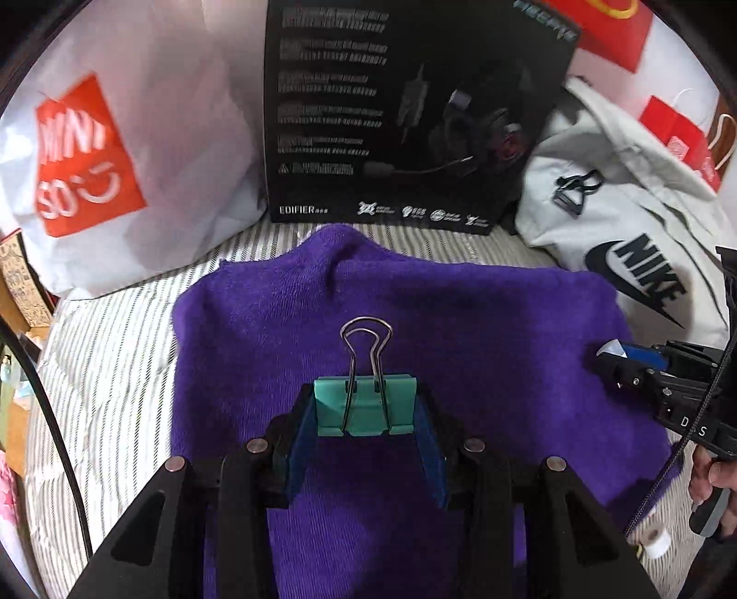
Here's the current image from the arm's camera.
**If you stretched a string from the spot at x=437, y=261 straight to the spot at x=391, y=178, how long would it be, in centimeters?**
7.7

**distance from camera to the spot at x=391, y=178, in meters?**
0.198

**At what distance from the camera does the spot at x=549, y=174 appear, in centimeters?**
19.5

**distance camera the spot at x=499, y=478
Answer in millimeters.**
58

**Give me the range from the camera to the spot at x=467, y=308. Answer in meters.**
0.183

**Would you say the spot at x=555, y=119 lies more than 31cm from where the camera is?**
no

